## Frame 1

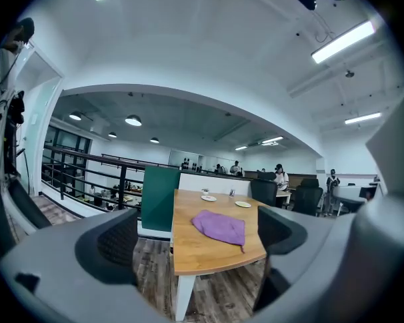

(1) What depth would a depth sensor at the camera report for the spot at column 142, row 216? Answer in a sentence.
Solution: The camera is 1.127 metres from the spot at column 142, row 216.
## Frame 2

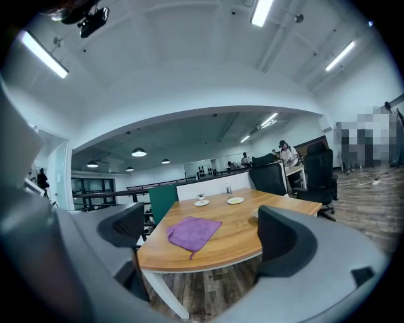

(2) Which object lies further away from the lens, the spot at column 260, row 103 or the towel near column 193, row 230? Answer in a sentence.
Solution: It's the spot at column 260, row 103.
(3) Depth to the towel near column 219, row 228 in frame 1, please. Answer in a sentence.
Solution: It's 0.482 metres away.
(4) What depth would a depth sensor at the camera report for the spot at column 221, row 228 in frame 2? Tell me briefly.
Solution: Approximately 0.463 metres.
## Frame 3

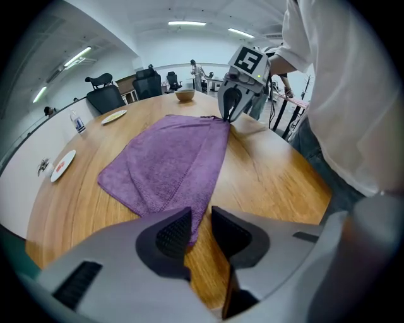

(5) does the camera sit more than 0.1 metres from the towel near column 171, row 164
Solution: yes
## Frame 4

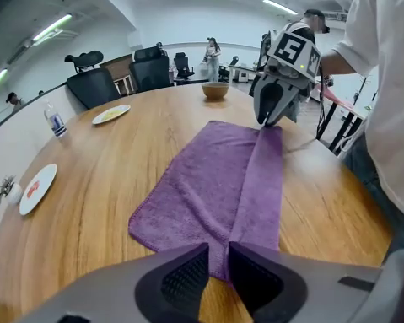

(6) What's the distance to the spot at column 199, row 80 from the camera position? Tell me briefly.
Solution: Around 4.178 metres.
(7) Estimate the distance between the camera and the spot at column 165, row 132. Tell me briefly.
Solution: About 0.296 metres.
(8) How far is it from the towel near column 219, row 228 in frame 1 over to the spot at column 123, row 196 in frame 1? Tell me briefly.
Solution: Approximately 1.336 metres.
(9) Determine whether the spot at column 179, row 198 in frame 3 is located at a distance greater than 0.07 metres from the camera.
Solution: yes
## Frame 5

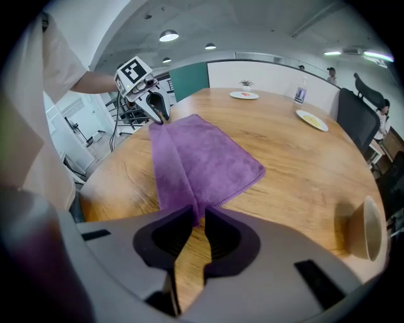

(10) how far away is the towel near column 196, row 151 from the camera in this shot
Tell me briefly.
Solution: Depth: 0.195 metres.
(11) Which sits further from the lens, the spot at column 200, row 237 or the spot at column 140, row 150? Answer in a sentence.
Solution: The more distant is the spot at column 140, row 150.
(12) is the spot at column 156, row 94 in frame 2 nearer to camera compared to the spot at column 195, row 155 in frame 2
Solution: yes
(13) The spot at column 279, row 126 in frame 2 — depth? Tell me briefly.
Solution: Roughly 4.259 metres from the viewpoint.
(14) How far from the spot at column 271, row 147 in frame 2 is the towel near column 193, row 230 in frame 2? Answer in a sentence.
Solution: I get 6.018 metres.
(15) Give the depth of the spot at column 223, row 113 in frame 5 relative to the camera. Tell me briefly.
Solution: Maybe 0.306 metres.
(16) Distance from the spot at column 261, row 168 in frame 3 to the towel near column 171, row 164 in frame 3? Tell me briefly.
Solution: About 0.159 metres.
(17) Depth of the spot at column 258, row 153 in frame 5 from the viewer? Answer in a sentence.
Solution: I'd say 0.174 metres.
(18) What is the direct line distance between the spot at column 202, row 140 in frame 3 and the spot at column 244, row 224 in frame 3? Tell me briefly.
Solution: Straight line: 0.172 metres.
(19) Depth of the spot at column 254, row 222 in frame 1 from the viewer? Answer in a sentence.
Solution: I'd estimate 0.565 metres.
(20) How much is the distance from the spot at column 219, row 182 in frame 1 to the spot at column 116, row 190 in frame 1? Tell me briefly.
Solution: About 1.410 metres.
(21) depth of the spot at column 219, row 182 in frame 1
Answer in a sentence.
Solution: I'd say 1.321 metres.
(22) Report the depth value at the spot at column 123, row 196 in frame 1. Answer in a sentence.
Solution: It's 1.116 metres away.
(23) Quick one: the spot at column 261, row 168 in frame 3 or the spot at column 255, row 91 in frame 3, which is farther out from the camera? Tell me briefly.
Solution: The spot at column 255, row 91 in frame 3, I'd say.
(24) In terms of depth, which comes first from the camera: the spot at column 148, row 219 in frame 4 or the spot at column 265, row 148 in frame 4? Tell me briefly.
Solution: the spot at column 148, row 219 in frame 4
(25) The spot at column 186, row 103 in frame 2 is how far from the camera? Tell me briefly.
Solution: About 1.540 metres from the camera.
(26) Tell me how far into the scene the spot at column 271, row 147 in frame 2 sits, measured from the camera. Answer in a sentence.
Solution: That's 4.713 metres.
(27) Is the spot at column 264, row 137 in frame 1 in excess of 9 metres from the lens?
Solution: no
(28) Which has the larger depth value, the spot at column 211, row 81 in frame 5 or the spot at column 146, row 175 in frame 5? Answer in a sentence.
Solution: The spot at column 211, row 81 in frame 5 lies farther out.
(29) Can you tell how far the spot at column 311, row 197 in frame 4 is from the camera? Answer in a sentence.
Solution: I'd say 0.145 metres.
